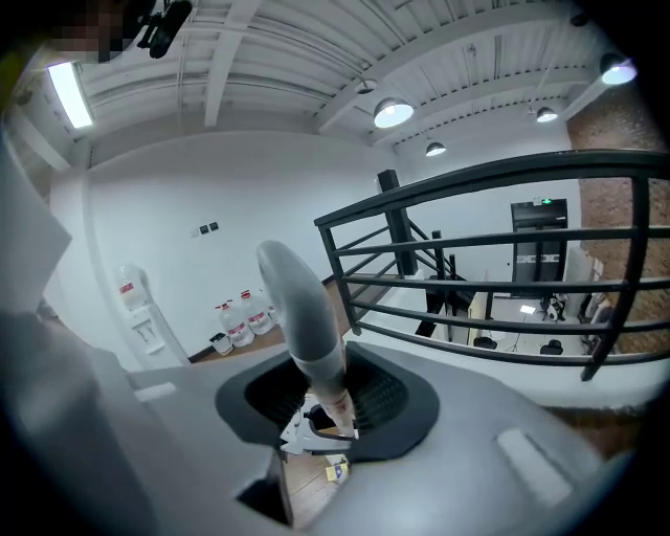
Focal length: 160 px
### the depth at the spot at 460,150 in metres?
3.26 meters

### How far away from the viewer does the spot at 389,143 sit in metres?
4.27 meters

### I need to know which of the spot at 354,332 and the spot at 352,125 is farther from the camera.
the spot at 352,125

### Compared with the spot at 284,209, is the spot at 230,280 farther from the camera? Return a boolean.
false

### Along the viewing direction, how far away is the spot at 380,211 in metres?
0.64 meters

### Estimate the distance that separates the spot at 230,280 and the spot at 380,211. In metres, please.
1.85 meters

